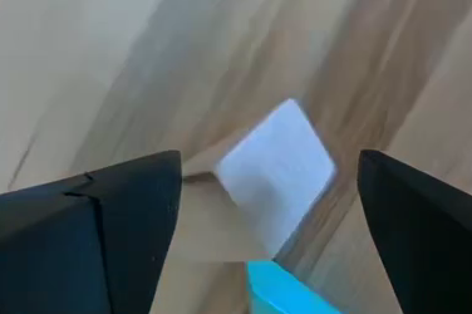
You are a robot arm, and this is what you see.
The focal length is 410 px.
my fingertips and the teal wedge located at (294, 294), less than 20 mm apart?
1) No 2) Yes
1
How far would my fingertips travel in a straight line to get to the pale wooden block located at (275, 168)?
0.005 m.
